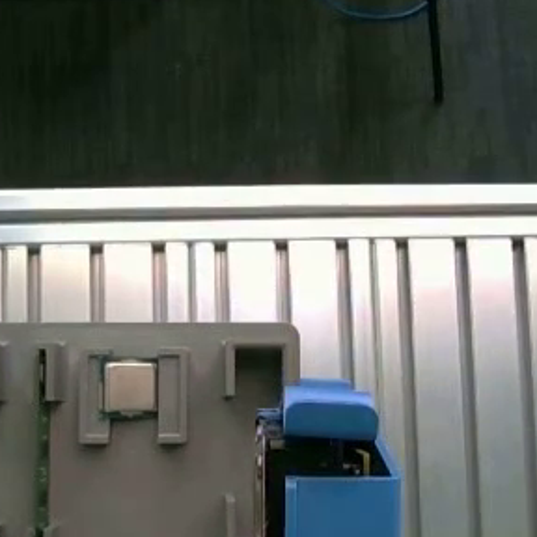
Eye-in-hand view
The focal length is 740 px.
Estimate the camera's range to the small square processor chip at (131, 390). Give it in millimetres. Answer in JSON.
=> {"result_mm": 449}
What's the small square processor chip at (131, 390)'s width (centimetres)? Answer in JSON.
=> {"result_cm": 3.1}
